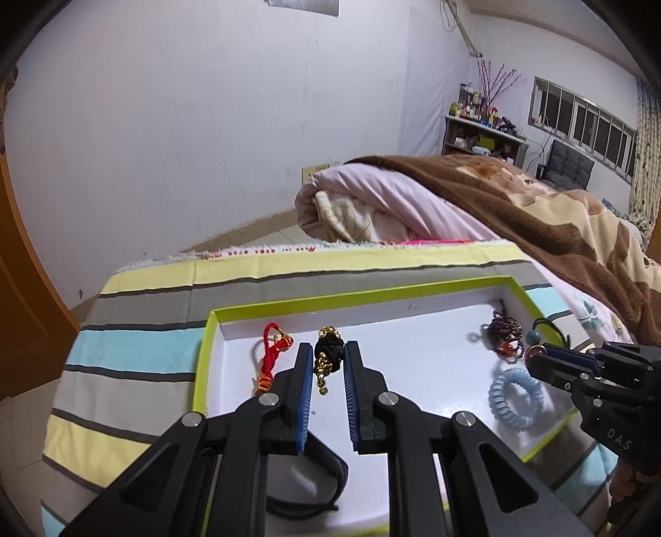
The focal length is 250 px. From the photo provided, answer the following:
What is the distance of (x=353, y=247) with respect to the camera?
28.6cm

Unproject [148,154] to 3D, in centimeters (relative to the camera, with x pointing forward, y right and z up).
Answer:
(69.5, -68.1, 49.4)

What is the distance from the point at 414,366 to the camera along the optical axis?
17.5 centimetres

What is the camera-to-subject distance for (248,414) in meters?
0.071

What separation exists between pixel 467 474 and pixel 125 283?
33.7cm

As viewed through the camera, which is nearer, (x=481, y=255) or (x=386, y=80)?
(x=481, y=255)

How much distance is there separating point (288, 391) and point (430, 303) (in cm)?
16.4

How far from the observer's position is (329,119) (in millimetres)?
1125

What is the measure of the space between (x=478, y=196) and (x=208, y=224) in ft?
3.452

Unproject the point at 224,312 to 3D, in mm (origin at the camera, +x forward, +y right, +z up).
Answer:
(172, -74, -20)

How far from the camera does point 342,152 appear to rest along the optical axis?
1.303m

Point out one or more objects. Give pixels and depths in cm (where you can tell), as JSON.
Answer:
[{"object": "striped cloth", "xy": [136, 351], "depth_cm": 16.9}, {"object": "red knotted charm", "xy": [271, 351], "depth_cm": 17.1}, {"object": "light blue spiral hair tie", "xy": [517, 397]}, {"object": "lime-green tray", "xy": [355, 295], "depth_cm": 19.0}, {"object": "brown blanket", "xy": [537, 223], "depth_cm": 44.1}]

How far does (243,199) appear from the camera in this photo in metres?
1.097

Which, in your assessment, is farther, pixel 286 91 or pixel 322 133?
pixel 322 133

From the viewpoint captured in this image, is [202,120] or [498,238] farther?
[202,120]

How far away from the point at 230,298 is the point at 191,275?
0.064 m

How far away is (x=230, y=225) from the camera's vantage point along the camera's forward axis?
1.126 metres

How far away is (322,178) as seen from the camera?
0.546 metres
